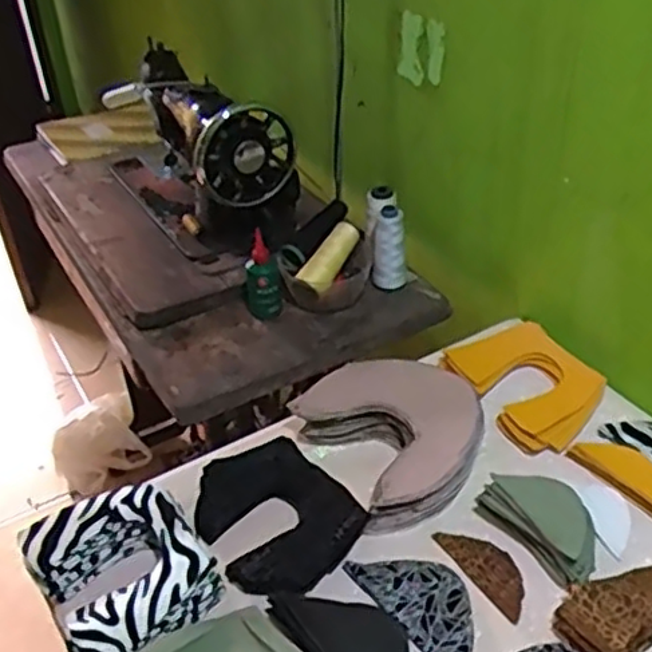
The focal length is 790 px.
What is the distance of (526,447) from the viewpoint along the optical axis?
2.637 feet

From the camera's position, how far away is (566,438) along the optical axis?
0.81 meters

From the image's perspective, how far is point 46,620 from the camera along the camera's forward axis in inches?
58.54

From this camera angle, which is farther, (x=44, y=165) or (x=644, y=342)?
(x=44, y=165)

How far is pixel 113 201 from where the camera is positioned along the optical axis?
1.27 m

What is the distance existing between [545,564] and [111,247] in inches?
29.63

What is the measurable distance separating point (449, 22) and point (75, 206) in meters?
0.63

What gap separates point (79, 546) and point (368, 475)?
0.936 feet

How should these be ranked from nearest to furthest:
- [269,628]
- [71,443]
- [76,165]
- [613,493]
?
[269,628], [613,493], [76,165], [71,443]

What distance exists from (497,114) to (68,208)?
2.197ft

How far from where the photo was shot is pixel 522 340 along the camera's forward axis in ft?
2.98

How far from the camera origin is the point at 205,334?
99.9 centimetres

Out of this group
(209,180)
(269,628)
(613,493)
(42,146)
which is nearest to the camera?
(269,628)

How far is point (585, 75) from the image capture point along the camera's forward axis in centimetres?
75.7

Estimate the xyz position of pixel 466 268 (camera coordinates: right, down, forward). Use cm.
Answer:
(18.2, -7.4, 101.1)

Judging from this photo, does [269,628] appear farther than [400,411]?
No

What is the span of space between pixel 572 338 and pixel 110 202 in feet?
2.46

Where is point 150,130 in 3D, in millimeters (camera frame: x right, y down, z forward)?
(-302, -337, 1370)

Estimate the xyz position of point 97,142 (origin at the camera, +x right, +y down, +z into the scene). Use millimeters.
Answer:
(-400, -320, 1392)

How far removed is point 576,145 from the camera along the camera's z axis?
0.79m

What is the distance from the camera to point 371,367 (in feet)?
2.74

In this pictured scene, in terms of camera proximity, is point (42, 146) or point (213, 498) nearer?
point (213, 498)

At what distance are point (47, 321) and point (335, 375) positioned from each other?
172.1cm
